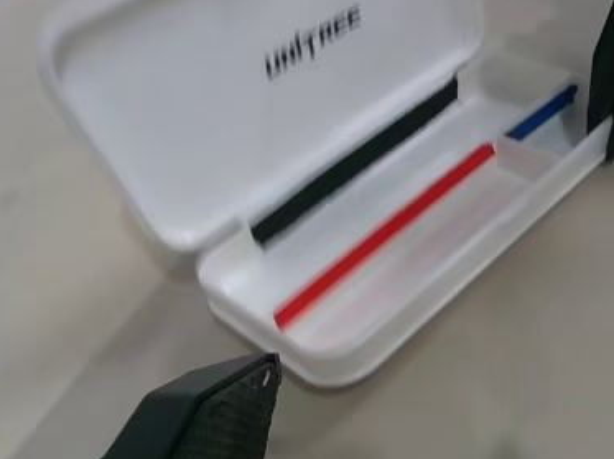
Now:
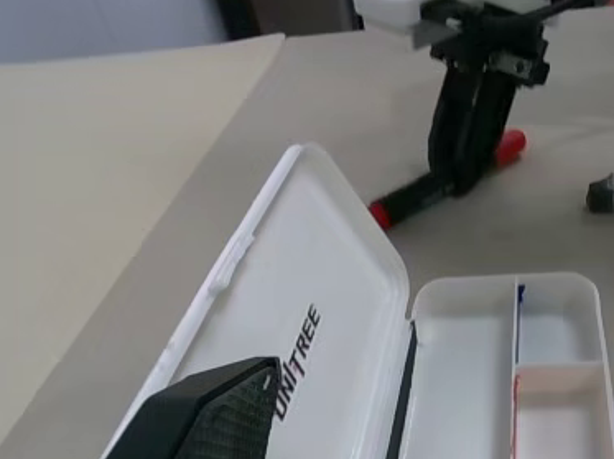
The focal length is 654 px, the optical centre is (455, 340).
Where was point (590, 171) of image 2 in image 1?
out of view
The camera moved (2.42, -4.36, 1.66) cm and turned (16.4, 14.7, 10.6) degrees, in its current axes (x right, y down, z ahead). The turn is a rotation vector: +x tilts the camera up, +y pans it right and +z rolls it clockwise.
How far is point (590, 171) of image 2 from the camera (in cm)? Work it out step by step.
Match in image 1: out of view, so can't triangulate
Depth ~ 40.9 cm
